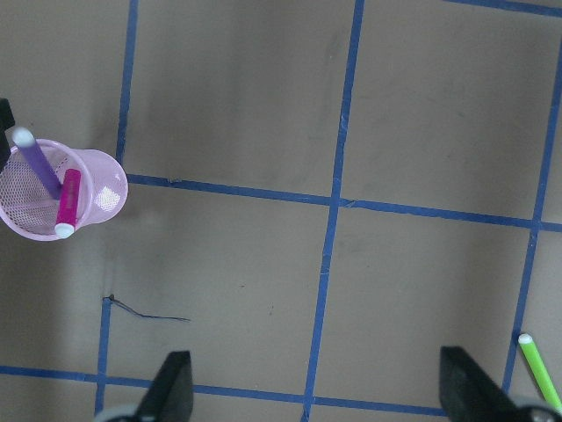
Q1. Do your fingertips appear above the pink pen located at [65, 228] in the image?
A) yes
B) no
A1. B)

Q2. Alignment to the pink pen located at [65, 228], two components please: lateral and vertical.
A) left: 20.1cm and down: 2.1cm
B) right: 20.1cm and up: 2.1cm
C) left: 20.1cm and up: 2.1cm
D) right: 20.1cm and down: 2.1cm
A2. C)

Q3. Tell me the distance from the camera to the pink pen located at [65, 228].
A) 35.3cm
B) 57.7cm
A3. A)

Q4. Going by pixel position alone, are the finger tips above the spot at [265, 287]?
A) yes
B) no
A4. B)

